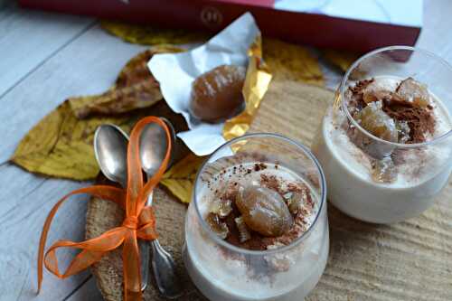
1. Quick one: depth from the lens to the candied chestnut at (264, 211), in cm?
Maybe 45.4 centimeters.
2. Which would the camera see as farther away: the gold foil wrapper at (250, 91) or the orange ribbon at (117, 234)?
I'd go with the gold foil wrapper.
